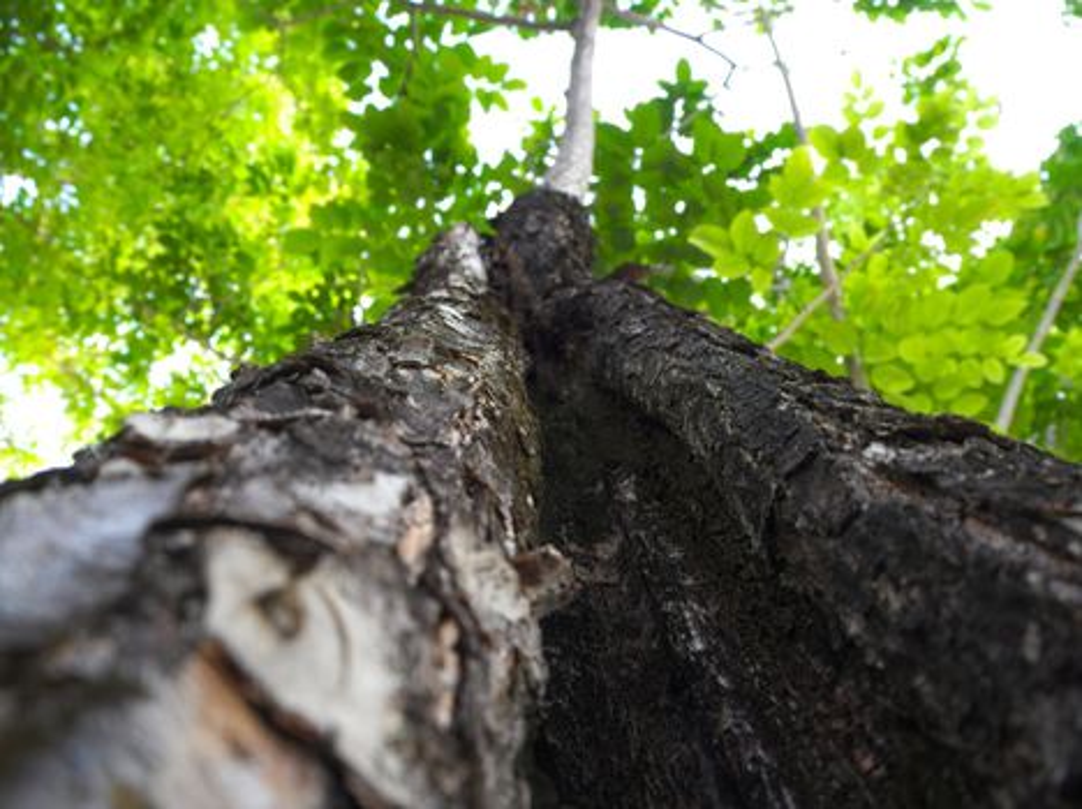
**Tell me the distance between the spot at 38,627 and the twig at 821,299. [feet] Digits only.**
7.0

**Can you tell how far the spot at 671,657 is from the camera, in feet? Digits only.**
5.2

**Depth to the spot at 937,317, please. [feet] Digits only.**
8.1

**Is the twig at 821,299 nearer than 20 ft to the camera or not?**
Yep.

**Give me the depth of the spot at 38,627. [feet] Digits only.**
3.6

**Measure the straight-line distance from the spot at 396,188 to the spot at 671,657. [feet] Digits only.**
7.2

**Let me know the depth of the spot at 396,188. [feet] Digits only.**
11.1

